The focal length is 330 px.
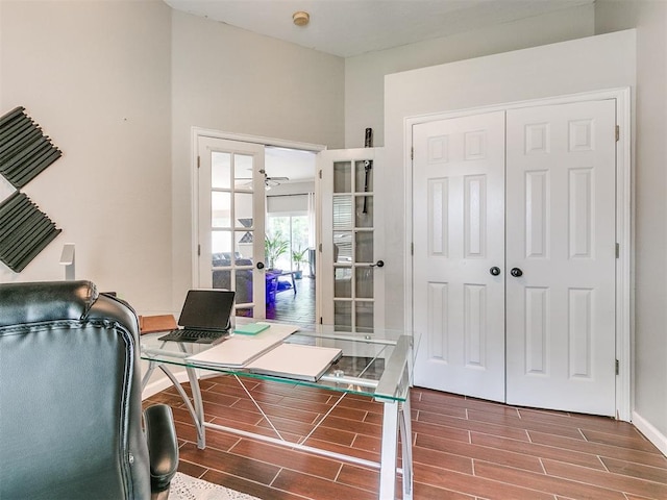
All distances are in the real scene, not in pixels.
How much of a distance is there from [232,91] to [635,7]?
294 centimetres

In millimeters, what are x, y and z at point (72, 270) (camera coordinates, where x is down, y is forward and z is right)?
(115, 1886, -1479)

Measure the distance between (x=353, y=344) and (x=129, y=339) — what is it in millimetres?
1025

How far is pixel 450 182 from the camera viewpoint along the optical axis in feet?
8.33

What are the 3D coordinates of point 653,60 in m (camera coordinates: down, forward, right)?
(-1.10, 1.94, 1.87)

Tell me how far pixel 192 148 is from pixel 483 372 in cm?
292

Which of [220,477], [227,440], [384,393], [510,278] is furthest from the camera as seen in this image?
[510,278]

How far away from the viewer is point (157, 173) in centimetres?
264

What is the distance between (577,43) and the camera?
7.29 feet

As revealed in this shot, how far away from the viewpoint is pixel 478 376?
2.48 metres

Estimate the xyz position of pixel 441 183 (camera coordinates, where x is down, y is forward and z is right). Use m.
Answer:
(-0.51, 2.57, 0.83)

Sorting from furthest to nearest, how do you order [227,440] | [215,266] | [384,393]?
[215,266], [227,440], [384,393]

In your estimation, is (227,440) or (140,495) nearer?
(140,495)

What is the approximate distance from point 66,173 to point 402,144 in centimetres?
234

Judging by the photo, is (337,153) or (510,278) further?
(337,153)

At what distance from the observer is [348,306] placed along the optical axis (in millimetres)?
3303

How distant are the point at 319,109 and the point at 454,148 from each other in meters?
1.54

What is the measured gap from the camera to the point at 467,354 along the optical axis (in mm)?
2516

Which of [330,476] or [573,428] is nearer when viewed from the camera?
[330,476]

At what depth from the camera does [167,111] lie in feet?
8.89

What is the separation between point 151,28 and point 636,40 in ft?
11.1

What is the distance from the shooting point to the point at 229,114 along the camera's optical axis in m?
2.97

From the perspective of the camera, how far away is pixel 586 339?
2.24 meters
